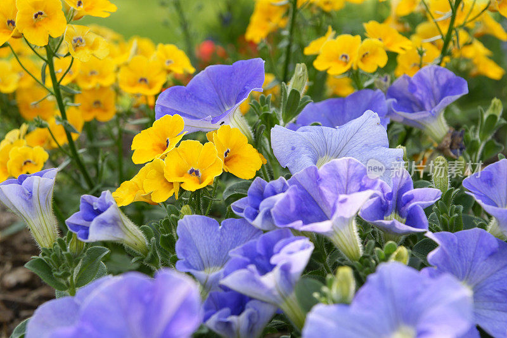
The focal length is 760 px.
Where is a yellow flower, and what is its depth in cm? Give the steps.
Location: (236, 152)
Edge pixels: (217, 130), (255, 175)
Size in the image = sqrt((255 - 217)**2 + (175 - 130)**2) = 59 px
True size ~ 2.6 cm
Distance from the camera = focal length * true size / size in the image = 760 * 2.6 / 59 = 33.5 cm
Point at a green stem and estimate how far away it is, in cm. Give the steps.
Location: (64, 117)
Edge pixels: (45, 46), (90, 188)
Size in the image = sqrt((90 - 45)**2 + (188 - 46)**2) = 149 px
True size ~ 8.3 cm
Distance from the camera = focal length * true size / size in the image = 760 * 8.3 / 149 = 42.3 cm
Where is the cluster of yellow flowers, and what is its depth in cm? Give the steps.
Location: (184, 160)
Edge pixels: (113, 193), (252, 146)
Size in the image = sqrt((252 - 113)**2 + (193 - 146)**2) = 147 px
True size ~ 6.5 cm
Distance from the camera = focal length * true size / size in the image = 760 * 6.5 / 147 = 33.6 cm
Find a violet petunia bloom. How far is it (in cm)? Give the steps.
Location: (337, 146)
Edge pixels: (271, 144), (402, 149)
Size in the image = sqrt((402 - 271)**2 + (149 - 144)**2) = 131 px
True size ~ 5.9 cm
Distance from the camera = focal length * true size / size in the image = 760 * 5.9 / 131 = 34.2 cm
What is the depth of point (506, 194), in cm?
32.3
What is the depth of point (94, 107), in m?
0.467
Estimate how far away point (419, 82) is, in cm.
39.5
